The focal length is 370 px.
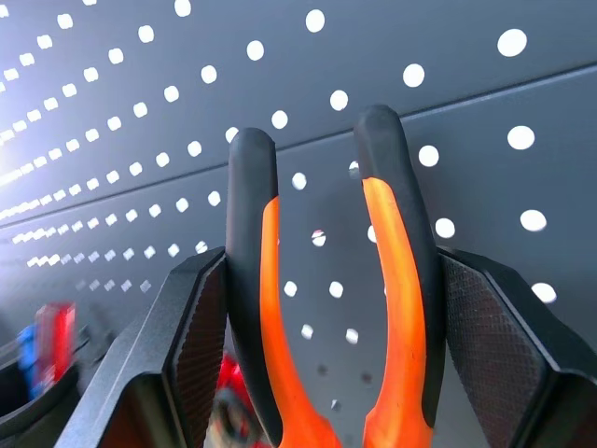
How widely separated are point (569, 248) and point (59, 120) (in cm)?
26.0

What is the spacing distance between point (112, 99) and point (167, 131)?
0.042 meters

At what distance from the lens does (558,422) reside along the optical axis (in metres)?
0.058

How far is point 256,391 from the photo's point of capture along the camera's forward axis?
3.10 inches

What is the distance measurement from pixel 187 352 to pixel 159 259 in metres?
0.168

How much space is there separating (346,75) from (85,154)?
17.0 centimetres

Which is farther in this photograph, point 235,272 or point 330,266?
point 330,266

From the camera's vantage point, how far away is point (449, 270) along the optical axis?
0.276 feet

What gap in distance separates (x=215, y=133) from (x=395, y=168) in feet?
0.325

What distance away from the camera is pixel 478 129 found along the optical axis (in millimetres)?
114

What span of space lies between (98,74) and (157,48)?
0.048m

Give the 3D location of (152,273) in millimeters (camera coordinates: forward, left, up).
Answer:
(230, 89, -31)

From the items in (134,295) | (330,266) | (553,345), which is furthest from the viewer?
(134,295)

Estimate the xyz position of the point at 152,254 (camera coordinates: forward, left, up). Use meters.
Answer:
(0.222, 0.085, -0.018)

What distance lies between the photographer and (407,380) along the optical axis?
0.077 metres

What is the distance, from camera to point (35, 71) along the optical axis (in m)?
0.217

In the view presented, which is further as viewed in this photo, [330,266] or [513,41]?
[330,266]

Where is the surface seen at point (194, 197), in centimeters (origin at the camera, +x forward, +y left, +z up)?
(18.3, 4.9, 1.3)

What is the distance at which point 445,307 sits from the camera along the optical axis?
0.282ft

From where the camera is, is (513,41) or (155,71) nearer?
(513,41)

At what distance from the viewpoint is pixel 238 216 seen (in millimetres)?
88

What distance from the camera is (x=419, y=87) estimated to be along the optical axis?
119mm

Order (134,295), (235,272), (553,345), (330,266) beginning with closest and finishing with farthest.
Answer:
(553,345) < (235,272) < (330,266) < (134,295)
